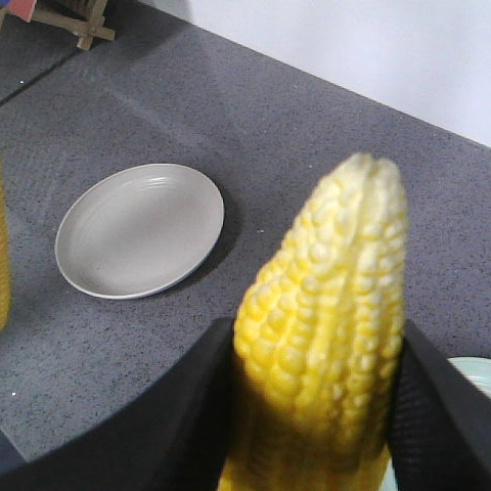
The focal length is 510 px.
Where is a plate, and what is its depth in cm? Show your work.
Position in the image: (145, 225)
Endpoints: (60, 271), (218, 192)
Apparent span = √((218 - 60)² + (271 - 192)²) = 177 px
Real span ≈ 20.3 cm
Distance from the camera = focal length · real span / apparent span = 510 · 20.3 / 177 = 58.5 cm
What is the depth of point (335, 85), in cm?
76.3
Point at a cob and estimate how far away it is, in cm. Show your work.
Position in the image: (318, 327)
Endpoints: (237, 317), (402, 333)
Apparent span = √((402 - 237)² + (333 - 317)²) = 166 px
Real span ≈ 3.5 cm
Distance from the camera = focal length · real span / apparent span = 510 · 3.5 / 166 = 10.8 cm
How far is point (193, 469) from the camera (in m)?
0.081
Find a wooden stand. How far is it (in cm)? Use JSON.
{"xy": [91, 28], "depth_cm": 91.9}
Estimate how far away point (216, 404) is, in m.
0.095
